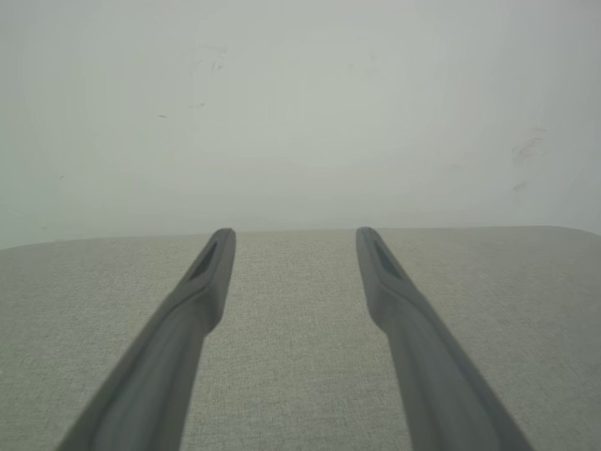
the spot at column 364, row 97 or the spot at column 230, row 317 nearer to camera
spot at column 230, row 317
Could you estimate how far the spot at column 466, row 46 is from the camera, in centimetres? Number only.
59
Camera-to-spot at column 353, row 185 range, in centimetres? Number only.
70
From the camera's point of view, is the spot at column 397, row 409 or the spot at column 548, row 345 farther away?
spot at column 548, row 345
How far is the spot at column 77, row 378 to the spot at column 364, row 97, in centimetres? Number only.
61
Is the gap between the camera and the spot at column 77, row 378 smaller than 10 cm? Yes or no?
No
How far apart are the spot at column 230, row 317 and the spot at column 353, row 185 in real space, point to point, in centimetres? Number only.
47
